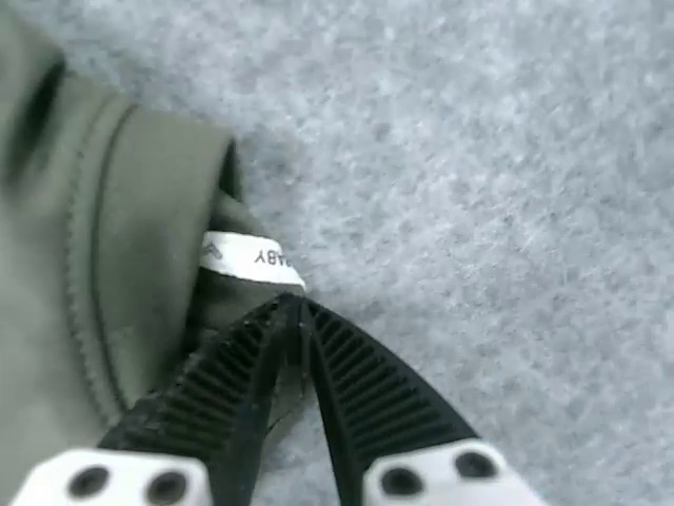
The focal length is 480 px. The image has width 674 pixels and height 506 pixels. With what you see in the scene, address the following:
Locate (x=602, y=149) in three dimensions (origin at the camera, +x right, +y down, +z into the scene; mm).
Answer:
(68, -24, 120)

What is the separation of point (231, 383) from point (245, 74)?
0.218 feet

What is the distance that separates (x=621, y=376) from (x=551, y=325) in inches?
1.25

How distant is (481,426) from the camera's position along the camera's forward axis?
0.146 metres

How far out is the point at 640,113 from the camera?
4.64 inches

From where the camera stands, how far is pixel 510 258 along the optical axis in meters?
0.127

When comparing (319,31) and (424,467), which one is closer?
(424,467)

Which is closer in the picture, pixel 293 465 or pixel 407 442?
pixel 407 442

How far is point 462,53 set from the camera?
0.109 meters

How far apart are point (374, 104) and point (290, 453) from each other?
3.98 inches

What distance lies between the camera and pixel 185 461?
0.076 metres

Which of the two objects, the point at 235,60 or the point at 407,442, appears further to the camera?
the point at 235,60

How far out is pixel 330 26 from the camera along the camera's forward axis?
4.10 inches

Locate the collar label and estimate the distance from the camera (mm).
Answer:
(246,256), 110 mm

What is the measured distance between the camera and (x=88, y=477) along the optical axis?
0.239 ft

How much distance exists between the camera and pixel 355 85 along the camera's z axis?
109mm

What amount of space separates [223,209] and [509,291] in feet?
0.260

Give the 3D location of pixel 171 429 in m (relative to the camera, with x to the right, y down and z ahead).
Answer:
(-0.028, 0.032, 0.085)
